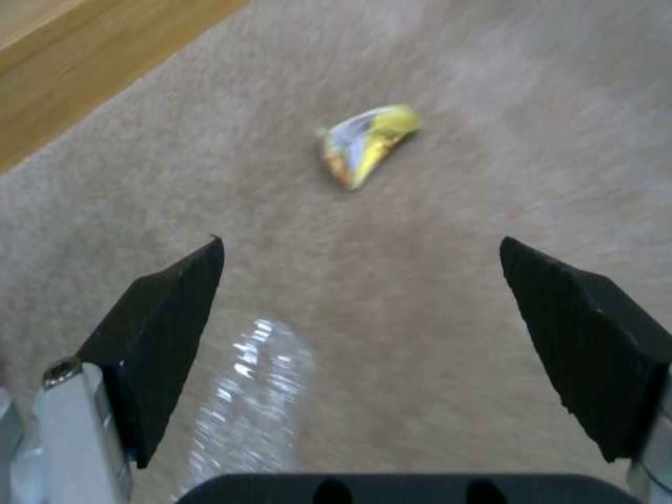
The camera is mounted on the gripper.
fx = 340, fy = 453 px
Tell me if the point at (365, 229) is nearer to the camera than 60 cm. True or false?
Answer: True.
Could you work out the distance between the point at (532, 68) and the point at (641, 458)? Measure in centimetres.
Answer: Close to 34.8 cm.
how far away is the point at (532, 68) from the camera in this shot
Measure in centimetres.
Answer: Close to 34.2 cm.
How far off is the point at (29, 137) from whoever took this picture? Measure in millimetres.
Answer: About 423 mm from the camera.
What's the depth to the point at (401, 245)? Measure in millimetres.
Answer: Close to 276 mm.
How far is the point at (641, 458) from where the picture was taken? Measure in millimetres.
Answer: Around 71 mm.
